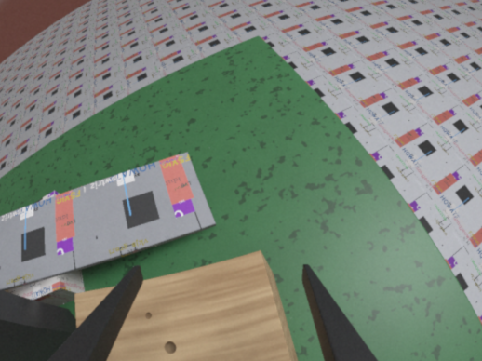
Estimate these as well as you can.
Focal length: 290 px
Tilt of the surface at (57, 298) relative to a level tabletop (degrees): 90
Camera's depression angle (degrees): 58
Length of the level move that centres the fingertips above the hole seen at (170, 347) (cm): 5.2
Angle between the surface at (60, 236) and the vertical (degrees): 77
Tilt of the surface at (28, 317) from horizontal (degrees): 90
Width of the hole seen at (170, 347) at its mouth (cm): 0.7
